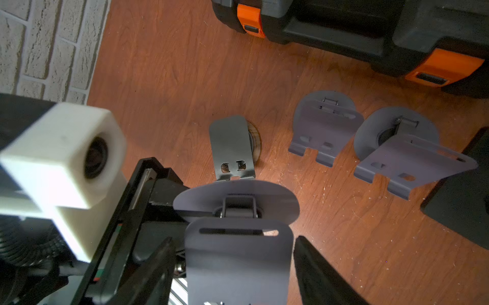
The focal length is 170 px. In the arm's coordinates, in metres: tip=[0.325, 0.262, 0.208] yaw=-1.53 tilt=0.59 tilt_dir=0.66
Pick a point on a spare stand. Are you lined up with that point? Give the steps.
Spare stand: at (233, 145)
Going straight down, the gripper lands at: (237, 247)
Error right in the picture: about -0.074 m
Error up in the picture: about 0.059 m
Picture right, in the arm's axes = (cos(yaw), sin(yaw)) = (cos(-1.53), sin(-1.53)) = (0.041, -0.999)
Picture up, in the arm's axes = (-sin(yaw), cos(yaw)) = (0.999, 0.041)
Move = error right * picture right + error up * picture up = -0.074 * (0.041, -0.999) + 0.059 * (0.999, 0.041) = (0.056, 0.076) m
Target = tip + move = (0.325, 0.262) + (0.056, 0.076) = (0.381, 0.338) m
Distance to move = sqrt(0.056^2 + 0.076^2) = 0.094 m
Lined up (within 0.02 m)? 0.094 >= 0.02, so no
